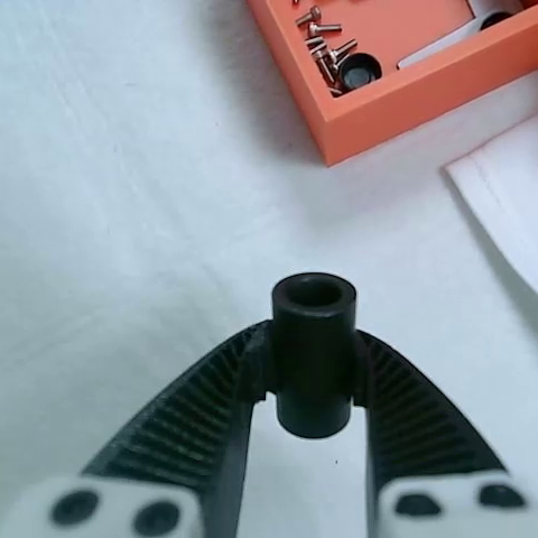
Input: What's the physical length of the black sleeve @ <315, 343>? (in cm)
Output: 4.4 cm.
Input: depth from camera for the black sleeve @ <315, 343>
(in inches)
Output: 4.7 in.
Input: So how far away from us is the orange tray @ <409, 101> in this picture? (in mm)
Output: 161 mm.
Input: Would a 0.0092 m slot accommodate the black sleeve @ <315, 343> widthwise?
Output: No.
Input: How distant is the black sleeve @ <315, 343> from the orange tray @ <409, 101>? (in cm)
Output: 8.7 cm.
